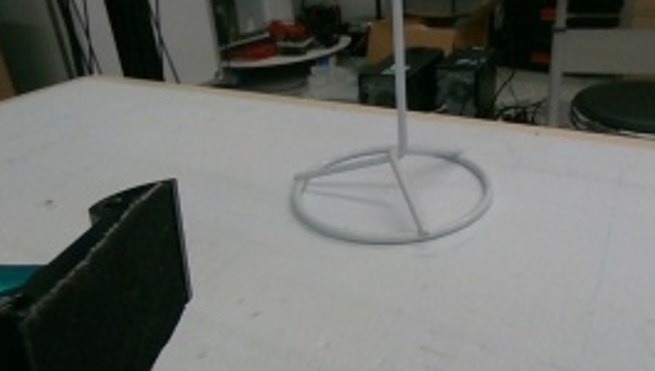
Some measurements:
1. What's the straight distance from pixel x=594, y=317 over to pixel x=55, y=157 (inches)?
17.8
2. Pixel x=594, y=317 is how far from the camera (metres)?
0.239
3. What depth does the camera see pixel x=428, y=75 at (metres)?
1.783
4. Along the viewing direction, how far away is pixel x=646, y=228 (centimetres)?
29.8
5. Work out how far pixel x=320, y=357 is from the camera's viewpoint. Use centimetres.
23.8
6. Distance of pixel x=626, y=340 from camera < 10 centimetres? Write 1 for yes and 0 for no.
0
